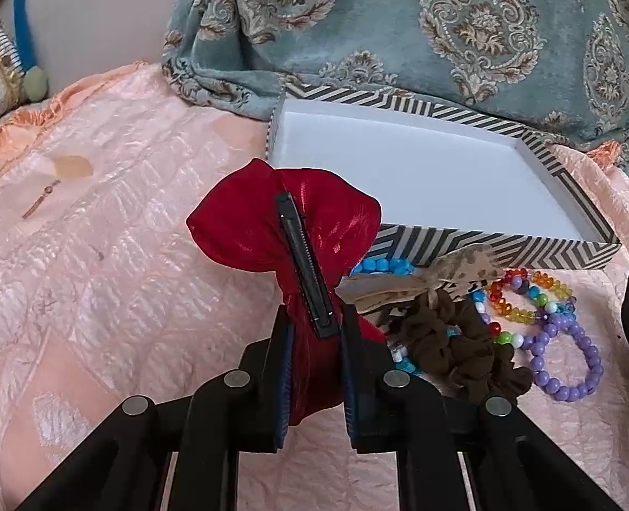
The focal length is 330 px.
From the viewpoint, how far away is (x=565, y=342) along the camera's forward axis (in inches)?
7.03

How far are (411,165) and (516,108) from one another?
275 mm

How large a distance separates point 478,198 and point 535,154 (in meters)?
0.158

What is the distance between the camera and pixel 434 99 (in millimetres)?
407

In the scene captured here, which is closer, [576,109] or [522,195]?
[522,195]

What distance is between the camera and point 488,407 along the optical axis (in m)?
0.065

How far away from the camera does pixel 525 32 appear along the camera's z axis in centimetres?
35.3

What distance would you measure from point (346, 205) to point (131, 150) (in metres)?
0.270

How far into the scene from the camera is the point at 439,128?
370mm

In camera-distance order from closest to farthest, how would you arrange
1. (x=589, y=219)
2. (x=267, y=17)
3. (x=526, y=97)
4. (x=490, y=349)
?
(x=490, y=349), (x=589, y=219), (x=267, y=17), (x=526, y=97)

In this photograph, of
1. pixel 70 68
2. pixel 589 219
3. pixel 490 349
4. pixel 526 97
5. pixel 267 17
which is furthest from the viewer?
pixel 70 68

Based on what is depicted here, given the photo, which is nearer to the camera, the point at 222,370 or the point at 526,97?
the point at 222,370

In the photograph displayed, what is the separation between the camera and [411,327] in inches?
6.21

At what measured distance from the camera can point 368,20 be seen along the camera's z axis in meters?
0.378

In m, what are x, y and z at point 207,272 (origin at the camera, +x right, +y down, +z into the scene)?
(-0.064, 0.011, 0.193)

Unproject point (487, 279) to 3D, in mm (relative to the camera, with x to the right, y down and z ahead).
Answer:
(110, 17, 191)

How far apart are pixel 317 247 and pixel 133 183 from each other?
0.168 meters

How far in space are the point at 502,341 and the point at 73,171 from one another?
38.6 cm

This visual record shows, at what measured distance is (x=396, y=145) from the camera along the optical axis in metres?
0.330

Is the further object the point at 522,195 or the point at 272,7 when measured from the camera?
the point at 272,7

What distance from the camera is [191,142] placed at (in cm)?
27.3

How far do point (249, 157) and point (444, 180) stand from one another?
0.190 metres

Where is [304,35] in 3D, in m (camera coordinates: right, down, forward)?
(-0.016, -0.311, 0.399)
